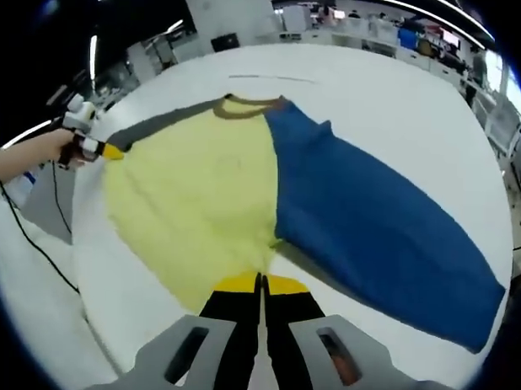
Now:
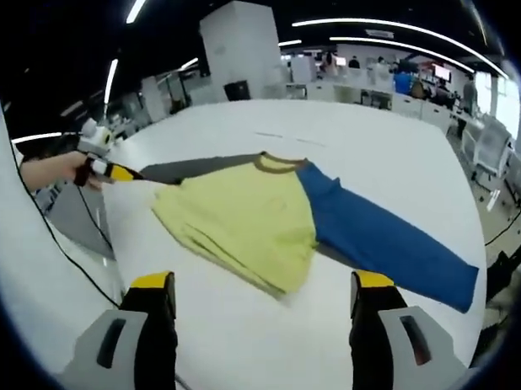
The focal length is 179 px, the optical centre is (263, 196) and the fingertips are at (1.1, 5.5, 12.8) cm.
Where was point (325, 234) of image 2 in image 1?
[292, 223]
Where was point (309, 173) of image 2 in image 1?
[284, 116]
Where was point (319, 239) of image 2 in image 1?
[279, 233]
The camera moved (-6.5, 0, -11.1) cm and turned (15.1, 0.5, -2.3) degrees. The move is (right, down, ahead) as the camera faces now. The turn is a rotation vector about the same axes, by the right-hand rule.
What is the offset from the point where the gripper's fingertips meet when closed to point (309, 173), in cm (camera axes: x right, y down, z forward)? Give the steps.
In image 1: (284, 116)
Lens distortion: small
With the camera's turn undone = (284, 116) rotated by (-15.1, -0.5, 2.3) degrees = (283, 169)
Disparity in x = 283 - 309 = -26 px
Pixels from centre = 283 - 263 = 20 px
Depth = (focal length * move right - pixels from centre * move ahead) / disparity = (179 * (-6.5) - 20 * (-11.1)) / (-26) = (-1163.5 - (-222)) / (-26) = -941.5 / (-26) = 36.2 cm
Right of the camera ≈ 9.7 cm
Down from the camera ≈ -4.6 cm
From the fingertips = (right, down, depth) - fingertips = (9.7, -4.6, 36.2) - (1.1, 5.5, 12.8) = (8.6, -10.1, 23.4) cm
Is that point where the fingertips would close? no
